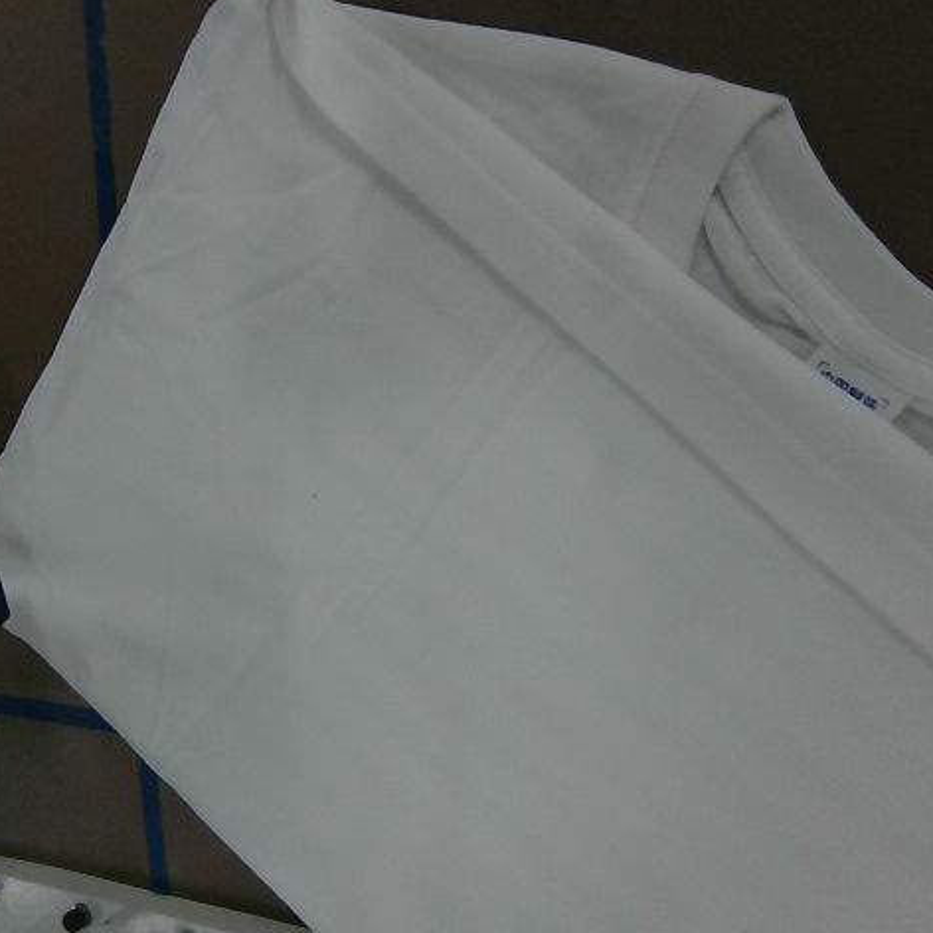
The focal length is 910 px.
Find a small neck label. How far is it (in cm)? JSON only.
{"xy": [845, 374], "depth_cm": 28.0}
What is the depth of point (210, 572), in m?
0.380
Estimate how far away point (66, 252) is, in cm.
38.8
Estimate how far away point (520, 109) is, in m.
0.302
